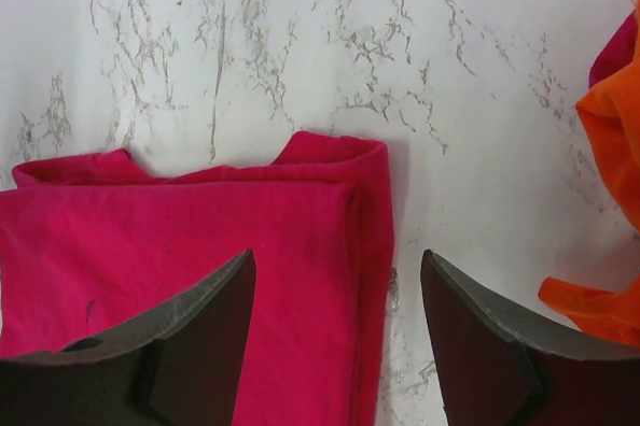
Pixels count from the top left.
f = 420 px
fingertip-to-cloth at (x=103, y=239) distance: 16 cm
